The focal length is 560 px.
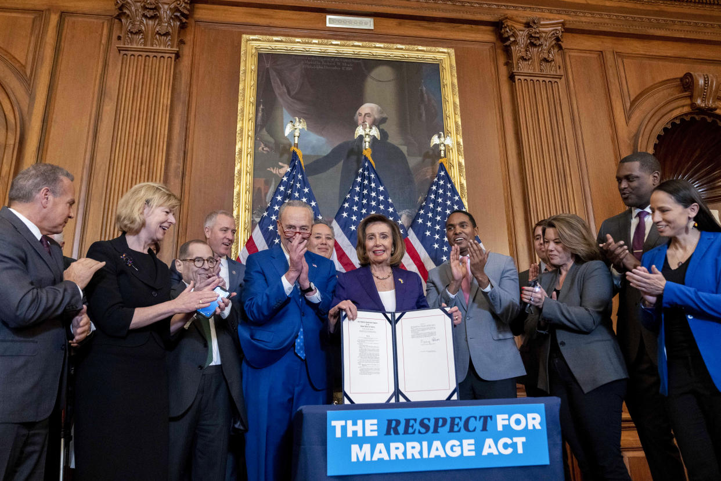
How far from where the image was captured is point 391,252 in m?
3.17

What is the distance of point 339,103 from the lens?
5379mm

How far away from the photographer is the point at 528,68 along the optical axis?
5.66 metres

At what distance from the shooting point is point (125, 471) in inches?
86.8

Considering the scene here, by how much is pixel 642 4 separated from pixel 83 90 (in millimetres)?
5736

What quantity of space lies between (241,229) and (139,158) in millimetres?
1095

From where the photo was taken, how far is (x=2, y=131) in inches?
195

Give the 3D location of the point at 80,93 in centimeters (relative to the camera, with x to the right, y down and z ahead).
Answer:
(-251, -131, 503)

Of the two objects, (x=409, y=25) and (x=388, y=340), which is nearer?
(x=388, y=340)

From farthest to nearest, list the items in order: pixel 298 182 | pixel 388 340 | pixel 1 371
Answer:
1. pixel 298 182
2. pixel 388 340
3. pixel 1 371

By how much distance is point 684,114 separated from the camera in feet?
19.2

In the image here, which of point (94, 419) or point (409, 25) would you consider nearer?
point (94, 419)

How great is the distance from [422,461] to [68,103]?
15.1ft

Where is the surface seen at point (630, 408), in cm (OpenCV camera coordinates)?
(154, 95, 320)

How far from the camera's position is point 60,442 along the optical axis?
2.45m

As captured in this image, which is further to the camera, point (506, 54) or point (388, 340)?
point (506, 54)

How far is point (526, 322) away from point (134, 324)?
212 cm

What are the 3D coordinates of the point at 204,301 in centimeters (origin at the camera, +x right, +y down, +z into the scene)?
(-67, 26, 241)

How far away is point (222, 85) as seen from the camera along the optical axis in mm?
5293

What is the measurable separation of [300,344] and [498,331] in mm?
1088

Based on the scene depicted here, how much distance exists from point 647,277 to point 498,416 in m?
1.11

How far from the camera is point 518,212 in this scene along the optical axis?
5.28 metres

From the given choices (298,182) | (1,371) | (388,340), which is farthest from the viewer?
(298,182)
